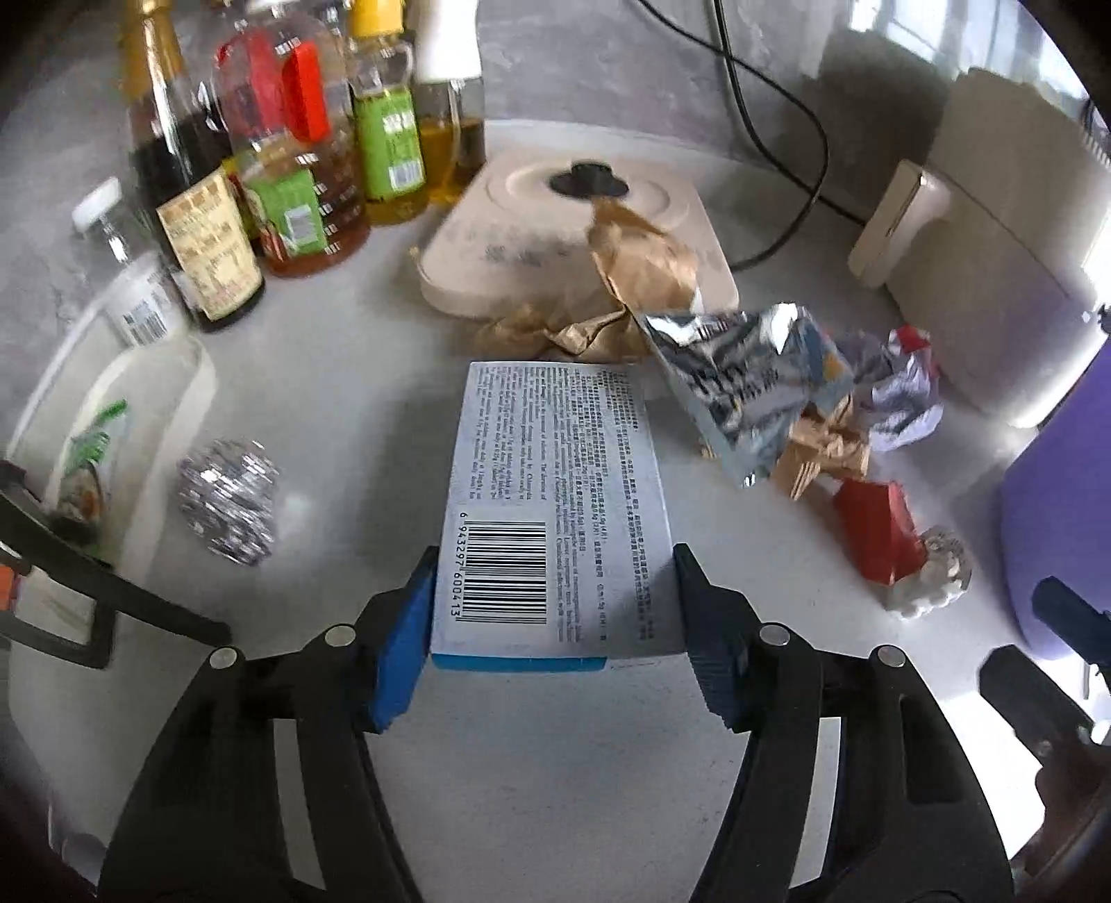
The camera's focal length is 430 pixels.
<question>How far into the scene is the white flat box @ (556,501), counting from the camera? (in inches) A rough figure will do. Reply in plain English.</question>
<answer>From the lens, the white flat box @ (556,501) is about 5in away.</answer>
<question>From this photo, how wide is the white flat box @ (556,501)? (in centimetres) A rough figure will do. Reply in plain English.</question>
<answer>To grasp the white flat box @ (556,501), the gripper must open about 6cm.</answer>
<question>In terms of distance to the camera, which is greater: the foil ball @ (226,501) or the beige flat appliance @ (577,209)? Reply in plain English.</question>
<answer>For the foil ball @ (226,501) versus the beige flat appliance @ (577,209), the deeper object is the beige flat appliance.</answer>
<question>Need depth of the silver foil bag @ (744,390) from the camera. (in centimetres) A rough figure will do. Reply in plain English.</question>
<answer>From the viewpoint of this photo, the silver foil bag @ (744,390) is 13cm away.</answer>
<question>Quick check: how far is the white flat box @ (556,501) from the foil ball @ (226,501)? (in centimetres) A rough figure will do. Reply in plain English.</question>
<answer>A straight line from the white flat box @ (556,501) to the foil ball @ (226,501) would be 11cm long.</answer>
